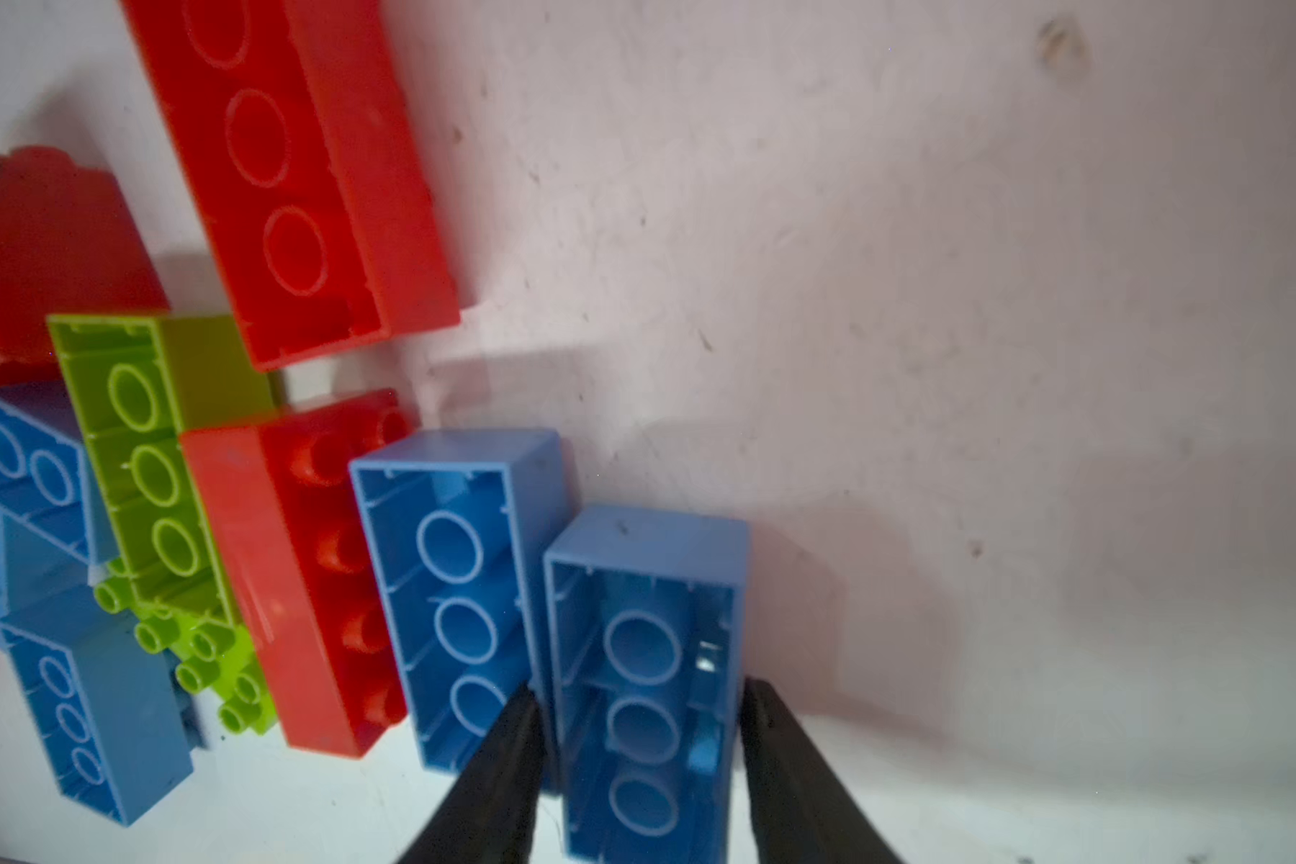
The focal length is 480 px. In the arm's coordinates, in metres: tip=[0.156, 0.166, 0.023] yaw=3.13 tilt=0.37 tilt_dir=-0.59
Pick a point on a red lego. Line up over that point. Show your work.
Red lego: at (273, 79)
Going straight down, the gripper lands at: (632, 706)
Offset right in the image: about -0.053 m
Offset up in the image: about 0.102 m
Image right, in the arm's axes = (cos(yaw), sin(yaw)) = (cos(3.13), sin(3.13)) = (-1.000, 0.012)
Image up, in the arm's axes = (-sin(yaw), cos(yaw)) = (-0.012, -1.000)
Move = offset right * image right + offset up * image up = -0.053 * (-1.000, 0.012) + 0.102 * (-0.012, -1.000) = (0.052, -0.103) m
Target = tip + move = (0.156, 0.166) + (0.052, -0.103) = (0.208, 0.063) m
Distance to move = sqrt(0.052^2 + (-0.103)^2) = 0.115 m
Lined up to begin with (within 0.02 m)? 0.115 >= 0.02, so no
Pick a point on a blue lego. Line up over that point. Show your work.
Blue lego: at (644, 571)
Going straight down, the gripper lands at: (632, 706)
Offset right in the image: about 0.005 m
Offset up in the image: about 0.033 m
Image right, in the arm's axes = (cos(yaw), sin(yaw)) = (cos(3.13), sin(3.13)) = (-1.000, 0.012)
Image up, in the arm's axes = (-sin(yaw), cos(yaw)) = (-0.012, -1.000)
Move = offset right * image right + offset up * image up = 0.005 * (-1.000, 0.012) + 0.033 * (-0.012, -1.000) = (-0.005, -0.033) m
Target = tip + move = (0.156, 0.166) + (-0.005, -0.033) = (0.151, 0.133) m
Distance to move = sqrt((-0.005)^2 + (-0.033)^2) = 0.033 m
Lined up to begin with (within 0.02 m)? 0.033 >= 0.02, so no
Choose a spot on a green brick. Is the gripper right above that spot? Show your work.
Green brick: at (158, 373)
Going straight down, the gripper lands at: (632, 706)
Offset right in the image: about -0.100 m
Offset up in the image: about 0.058 m
Image right, in the arm's axes = (cos(yaw), sin(yaw)) = (cos(3.13), sin(3.13)) = (-1.000, 0.012)
Image up, in the arm's axes = (-sin(yaw), cos(yaw)) = (-0.012, -1.000)
Move = offset right * image right + offset up * image up = -0.100 * (-1.000, 0.012) + 0.058 * (-0.012, -1.000) = (0.099, -0.059) m
Target = tip + move = (0.156, 0.166) + (0.099, -0.059) = (0.255, 0.107) m
Distance to move = sqrt(0.099^2 + (-0.059)^2) = 0.115 m
Lined up (within 0.02 m)? 0.115 >= 0.02, so no
